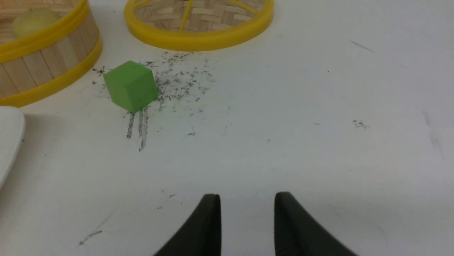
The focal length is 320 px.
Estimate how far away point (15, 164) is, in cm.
29.1
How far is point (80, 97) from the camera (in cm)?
35.9
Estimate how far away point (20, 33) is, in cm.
34.9
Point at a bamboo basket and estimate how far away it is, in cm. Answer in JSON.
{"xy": [180, 25], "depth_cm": 43.1}
